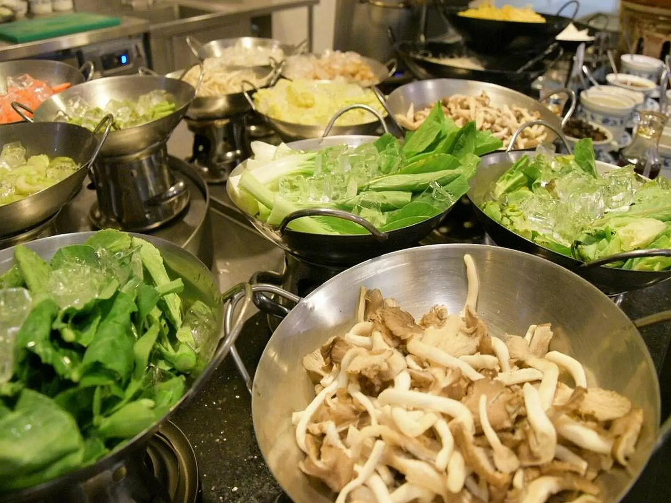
the metal serving bowl at (472, 88) distance from viewpoint - 4 ft
the wok on stove at (125, 92) distance from viewpoint - 4 ft
the stainless steel wok at (339, 241) camera depth - 3 ft
